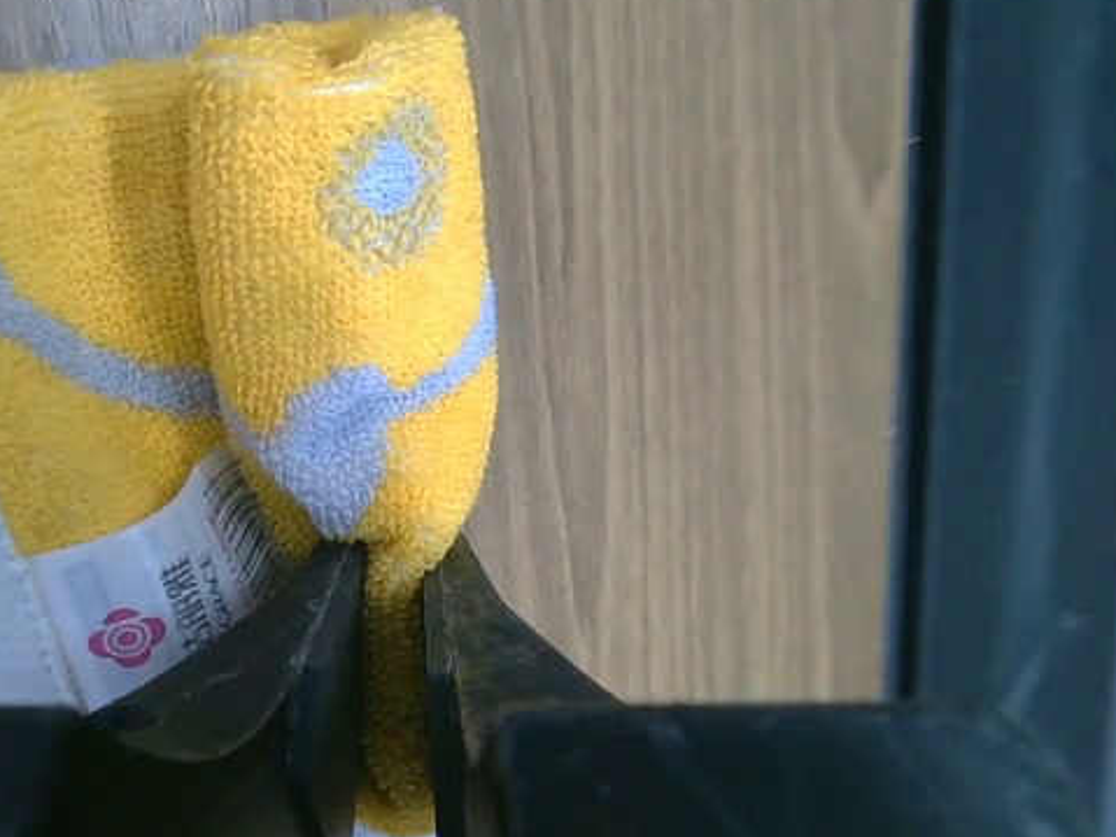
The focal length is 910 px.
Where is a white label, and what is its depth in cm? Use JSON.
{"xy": [140, 595], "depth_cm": 11.3}
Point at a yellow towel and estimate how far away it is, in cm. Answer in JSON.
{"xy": [140, 266], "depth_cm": 10.9}
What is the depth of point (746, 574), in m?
0.218
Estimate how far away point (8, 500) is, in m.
0.103
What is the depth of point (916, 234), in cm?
23.3
